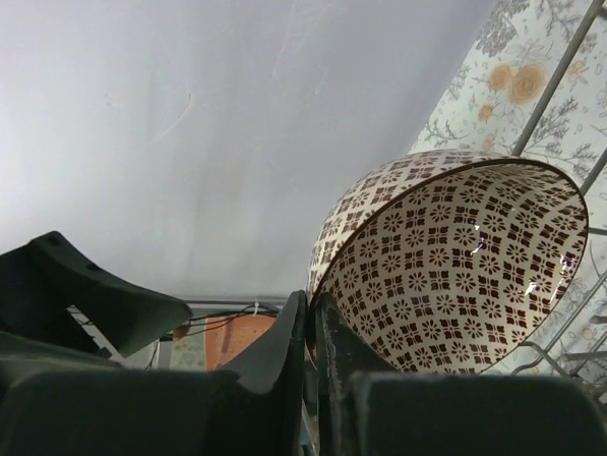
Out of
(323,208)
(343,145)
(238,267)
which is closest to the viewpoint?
(343,145)

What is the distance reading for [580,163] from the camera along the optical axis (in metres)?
0.343

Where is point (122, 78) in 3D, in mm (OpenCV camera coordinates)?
(-224, -185, 501)

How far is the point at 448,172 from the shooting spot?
0.116m

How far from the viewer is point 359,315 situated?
0.582 ft

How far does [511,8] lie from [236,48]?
0.318 metres

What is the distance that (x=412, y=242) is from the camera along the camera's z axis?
18.0 cm

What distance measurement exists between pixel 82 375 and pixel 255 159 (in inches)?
23.64

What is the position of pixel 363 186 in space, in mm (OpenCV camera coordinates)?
(20, -14, 133)

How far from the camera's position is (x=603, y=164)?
1.050 ft

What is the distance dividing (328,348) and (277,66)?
1.630 feet

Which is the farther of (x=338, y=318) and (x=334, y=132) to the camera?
(x=334, y=132)

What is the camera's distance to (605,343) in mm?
308

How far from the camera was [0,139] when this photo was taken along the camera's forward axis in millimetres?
534

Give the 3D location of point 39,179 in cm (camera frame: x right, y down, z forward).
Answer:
(-38.4, -7.0, 58.6)

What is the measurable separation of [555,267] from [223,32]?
17.70 inches

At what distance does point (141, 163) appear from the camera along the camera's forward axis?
59.2cm

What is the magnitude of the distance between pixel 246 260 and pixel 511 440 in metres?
0.777

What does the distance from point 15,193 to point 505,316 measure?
0.673 meters

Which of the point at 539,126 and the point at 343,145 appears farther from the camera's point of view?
the point at 343,145

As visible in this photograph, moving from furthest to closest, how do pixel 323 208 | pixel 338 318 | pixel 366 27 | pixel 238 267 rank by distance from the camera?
1. pixel 238 267
2. pixel 323 208
3. pixel 366 27
4. pixel 338 318

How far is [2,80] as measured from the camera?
1.583 ft

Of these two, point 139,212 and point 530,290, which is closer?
point 530,290
